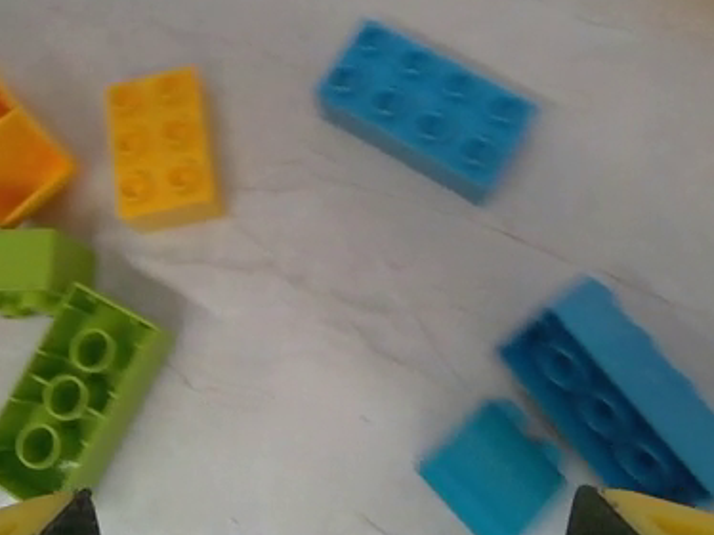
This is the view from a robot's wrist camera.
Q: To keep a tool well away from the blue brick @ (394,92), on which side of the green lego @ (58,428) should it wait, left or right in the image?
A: left
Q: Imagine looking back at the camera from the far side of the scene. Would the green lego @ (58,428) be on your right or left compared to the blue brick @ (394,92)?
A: right
